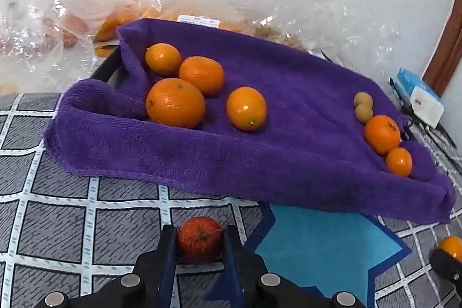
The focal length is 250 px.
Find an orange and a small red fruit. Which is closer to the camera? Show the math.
Orange: at (174, 103), depth ≈ 15.7 cm
Small red fruit: at (201, 234), depth ≈ 11.2 cm
Compare the depths: 11.2 < 15.7
Closer to the camera: small red fruit
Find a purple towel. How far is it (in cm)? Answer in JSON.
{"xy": [310, 157], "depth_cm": 13.4}
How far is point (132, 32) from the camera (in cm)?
21.3
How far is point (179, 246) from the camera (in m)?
0.11
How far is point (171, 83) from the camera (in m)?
0.16
